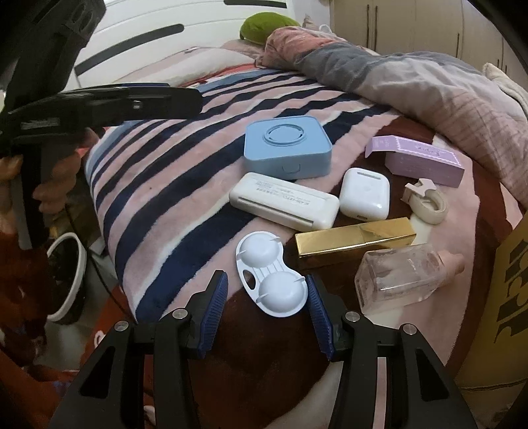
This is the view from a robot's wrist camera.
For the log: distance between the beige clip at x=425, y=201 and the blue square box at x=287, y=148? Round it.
approx 5 in

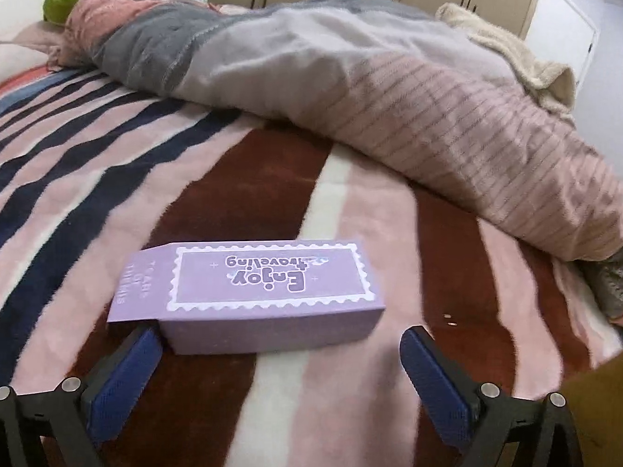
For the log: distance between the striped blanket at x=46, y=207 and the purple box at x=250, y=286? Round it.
approx 6 in

